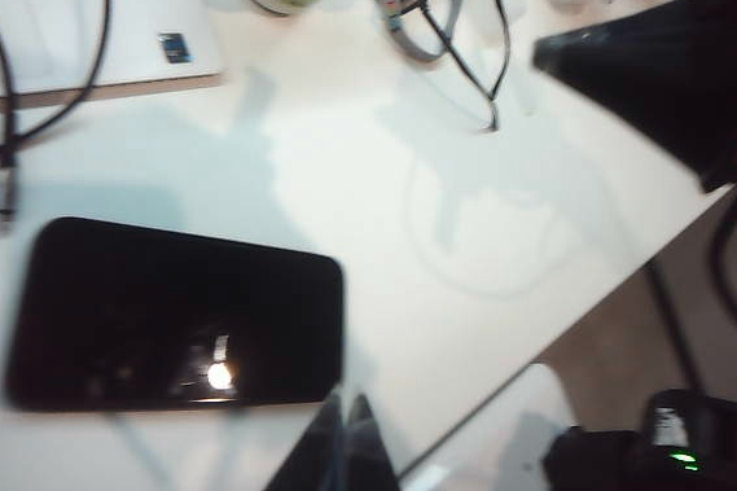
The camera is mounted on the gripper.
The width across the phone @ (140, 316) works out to 3.2 inches.
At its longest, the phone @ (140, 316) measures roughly 6.2 inches.
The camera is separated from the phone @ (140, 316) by 10.5 inches.
